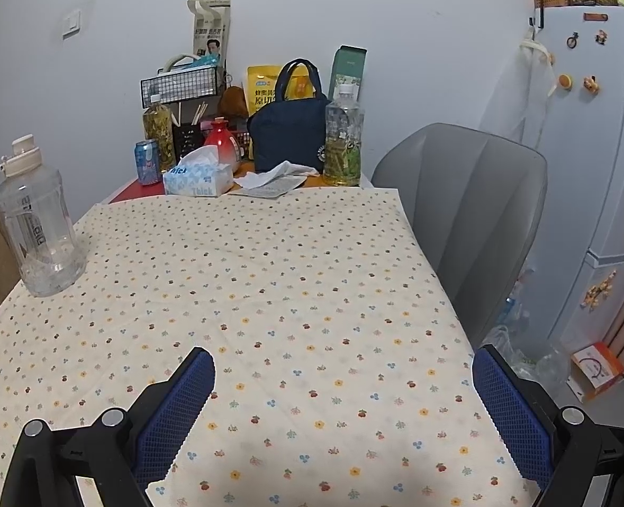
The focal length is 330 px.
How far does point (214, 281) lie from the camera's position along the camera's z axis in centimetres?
41.0

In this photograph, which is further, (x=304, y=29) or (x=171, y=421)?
(x=304, y=29)

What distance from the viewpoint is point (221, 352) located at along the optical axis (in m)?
0.307

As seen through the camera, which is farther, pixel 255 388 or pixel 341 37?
pixel 341 37

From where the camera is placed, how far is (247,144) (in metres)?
0.909

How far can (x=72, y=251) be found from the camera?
403 millimetres

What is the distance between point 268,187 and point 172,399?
66.8 cm

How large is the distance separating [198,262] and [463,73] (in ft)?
3.648

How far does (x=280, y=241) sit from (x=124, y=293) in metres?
0.246

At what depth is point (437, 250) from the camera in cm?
79.7

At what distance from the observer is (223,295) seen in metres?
0.387

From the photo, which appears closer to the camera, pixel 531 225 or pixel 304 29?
pixel 531 225

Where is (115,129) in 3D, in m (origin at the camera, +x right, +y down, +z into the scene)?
(-0.727, -0.448, 0.974)

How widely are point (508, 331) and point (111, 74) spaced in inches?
68.77

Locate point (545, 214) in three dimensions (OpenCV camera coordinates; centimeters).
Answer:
(87.2, -15.4, 98.8)

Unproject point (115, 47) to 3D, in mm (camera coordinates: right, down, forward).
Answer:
(-713, -719, 822)

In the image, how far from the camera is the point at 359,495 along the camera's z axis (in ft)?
0.602

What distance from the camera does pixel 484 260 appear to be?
641mm

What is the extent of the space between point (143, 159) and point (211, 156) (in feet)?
0.746

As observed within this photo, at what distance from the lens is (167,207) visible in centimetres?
62.7

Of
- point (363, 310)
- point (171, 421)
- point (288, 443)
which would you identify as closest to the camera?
point (171, 421)

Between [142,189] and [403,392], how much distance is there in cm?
77.6

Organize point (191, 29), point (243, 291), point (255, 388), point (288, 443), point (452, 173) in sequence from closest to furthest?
1. point (288, 443)
2. point (255, 388)
3. point (243, 291)
4. point (452, 173)
5. point (191, 29)
